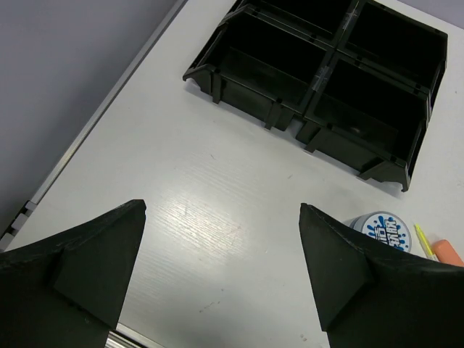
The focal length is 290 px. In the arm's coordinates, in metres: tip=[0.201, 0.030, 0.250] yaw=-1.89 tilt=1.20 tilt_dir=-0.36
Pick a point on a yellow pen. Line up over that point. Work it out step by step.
Yellow pen: pixel (423, 239)
Going straight down, the gripper lands at: (209, 245)
Error right in the picture ≈ 0.304 m
Error up in the picture ≈ 0.011 m
Picture right, in the arm's axes = (cos(yaw), sin(yaw)) = (cos(-1.89), sin(-1.89)) = (-0.314, -0.949)
Picture up, in the arm's axes = (-sin(yaw), cos(yaw)) = (0.949, -0.314)
Move = error right × picture right + error up × picture up = 0.304 × (-0.314, -0.949) + 0.011 × (0.949, -0.314) = (-0.085, -0.292) m
New position = tip + move = (0.201, 0.030) + (-0.085, -0.292) = (0.116, -0.262) m
Length of the move = √((-0.085)² + (-0.292)²) = 0.304 m
Lined up to begin with (within 0.02 m)? 0.304 ≥ 0.02, so no
